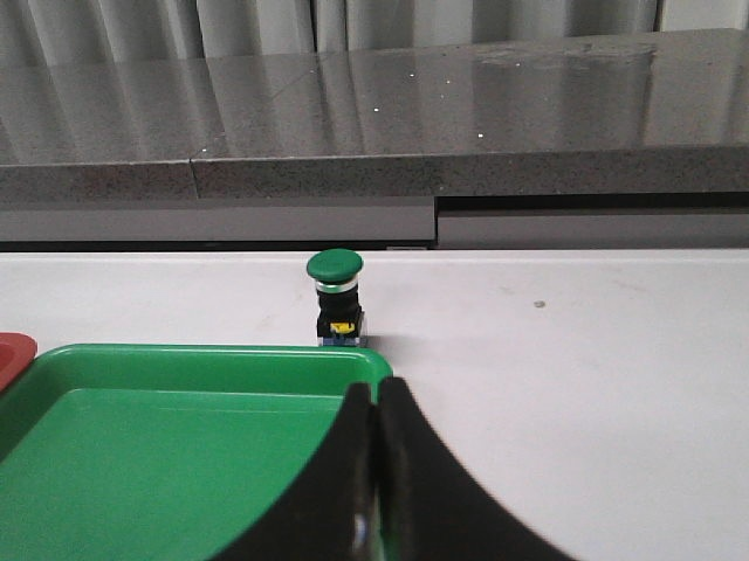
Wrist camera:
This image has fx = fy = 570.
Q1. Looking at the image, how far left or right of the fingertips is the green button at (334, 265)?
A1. From here, 0.029 metres to the left.

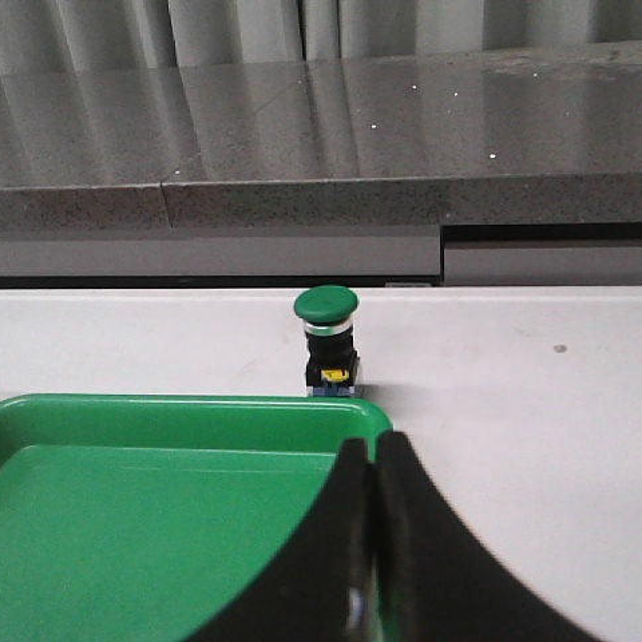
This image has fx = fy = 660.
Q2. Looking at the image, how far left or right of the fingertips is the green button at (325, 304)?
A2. From here, 0.029 metres to the left.

